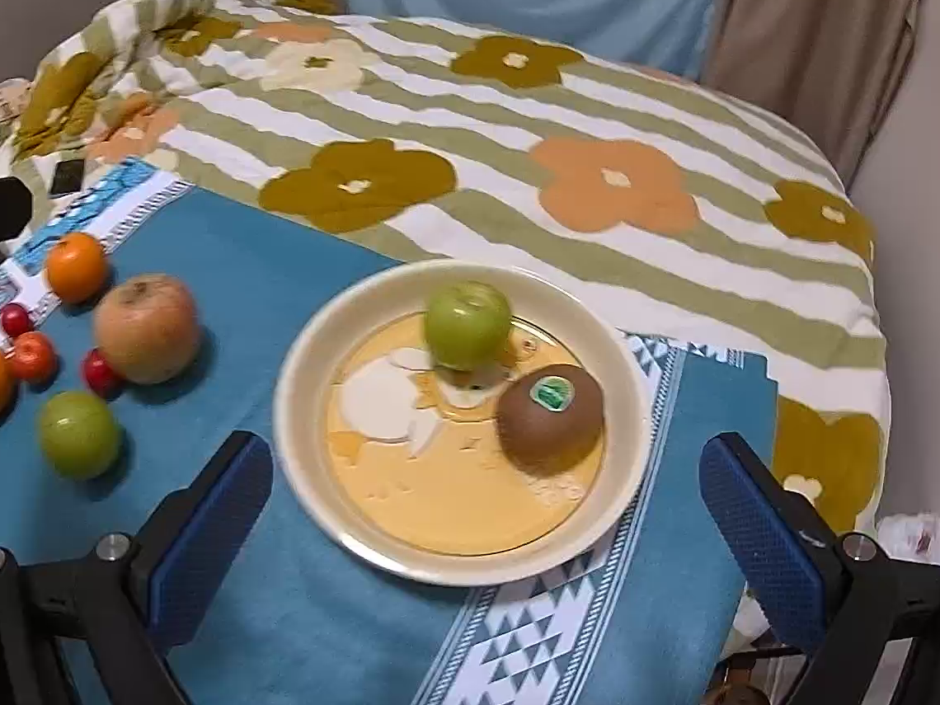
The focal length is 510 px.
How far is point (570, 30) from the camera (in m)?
1.379
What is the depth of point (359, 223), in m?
0.673
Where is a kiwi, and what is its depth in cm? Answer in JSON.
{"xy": [551, 418], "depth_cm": 24.6}
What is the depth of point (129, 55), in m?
0.871
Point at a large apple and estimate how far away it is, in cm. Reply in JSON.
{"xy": [147, 327], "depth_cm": 24.7}
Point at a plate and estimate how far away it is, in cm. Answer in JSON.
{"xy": [310, 367], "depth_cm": 27.6}
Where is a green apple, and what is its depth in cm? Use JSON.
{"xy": [468, 323], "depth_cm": 27.6}
